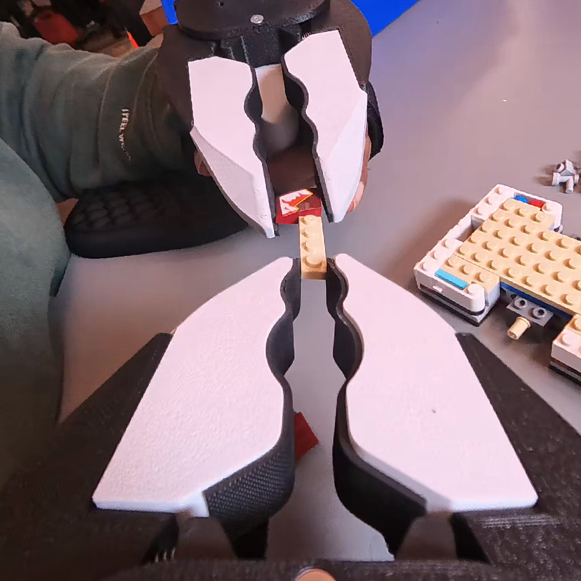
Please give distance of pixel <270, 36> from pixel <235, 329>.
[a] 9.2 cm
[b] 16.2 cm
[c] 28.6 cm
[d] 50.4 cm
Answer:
b
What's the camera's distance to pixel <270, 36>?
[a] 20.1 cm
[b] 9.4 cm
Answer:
a
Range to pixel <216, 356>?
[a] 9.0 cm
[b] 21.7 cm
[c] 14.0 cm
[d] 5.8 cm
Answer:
a
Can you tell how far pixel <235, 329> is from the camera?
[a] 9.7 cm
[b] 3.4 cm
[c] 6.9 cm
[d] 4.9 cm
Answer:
a
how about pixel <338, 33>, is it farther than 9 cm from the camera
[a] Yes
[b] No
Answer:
a
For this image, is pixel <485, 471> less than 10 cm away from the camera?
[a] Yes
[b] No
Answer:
a
